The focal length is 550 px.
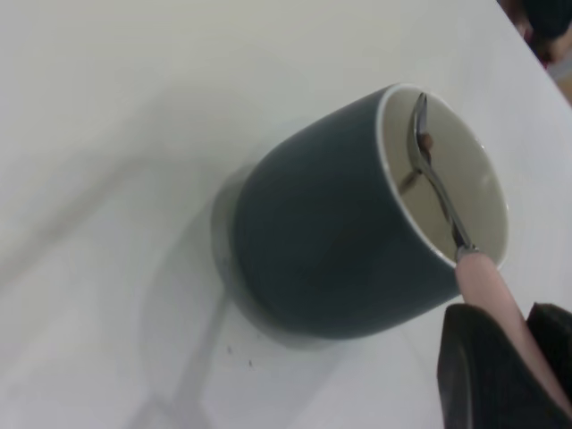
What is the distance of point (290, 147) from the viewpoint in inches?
8.52

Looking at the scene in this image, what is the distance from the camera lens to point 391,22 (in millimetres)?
432

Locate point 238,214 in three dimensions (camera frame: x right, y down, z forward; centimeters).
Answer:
(-2.3, -0.3, 23.1)

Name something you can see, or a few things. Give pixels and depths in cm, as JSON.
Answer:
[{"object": "spoon", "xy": [432, 174], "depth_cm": 22.6}]

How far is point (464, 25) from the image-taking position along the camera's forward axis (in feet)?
1.765

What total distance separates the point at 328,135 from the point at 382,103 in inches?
0.90

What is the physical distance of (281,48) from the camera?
320 millimetres

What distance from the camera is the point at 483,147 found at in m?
0.233

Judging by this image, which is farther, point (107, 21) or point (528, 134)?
point (528, 134)

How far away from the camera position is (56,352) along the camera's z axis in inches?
6.99

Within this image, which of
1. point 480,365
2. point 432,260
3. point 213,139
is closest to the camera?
point 480,365

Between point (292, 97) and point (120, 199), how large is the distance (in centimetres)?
13.2

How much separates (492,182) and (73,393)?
0.177 m

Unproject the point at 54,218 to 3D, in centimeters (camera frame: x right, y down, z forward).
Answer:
(-8.4, -0.1, 19.4)

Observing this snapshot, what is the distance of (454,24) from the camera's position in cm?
52.0

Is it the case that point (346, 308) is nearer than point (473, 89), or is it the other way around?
point (346, 308)

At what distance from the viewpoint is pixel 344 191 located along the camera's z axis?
0.187 metres

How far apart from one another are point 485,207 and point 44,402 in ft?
0.576
